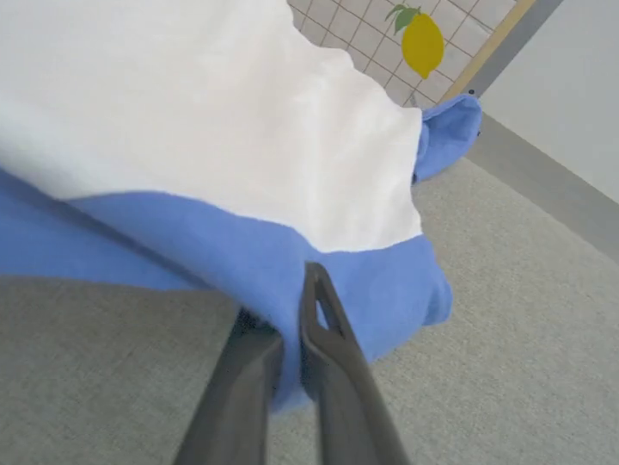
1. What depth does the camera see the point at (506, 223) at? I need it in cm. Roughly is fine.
30cm
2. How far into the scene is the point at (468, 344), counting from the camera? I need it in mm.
221mm
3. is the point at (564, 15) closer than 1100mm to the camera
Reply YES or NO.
YES
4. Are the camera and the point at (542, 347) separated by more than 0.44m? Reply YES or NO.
NO
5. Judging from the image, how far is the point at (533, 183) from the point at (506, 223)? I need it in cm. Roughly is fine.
82cm
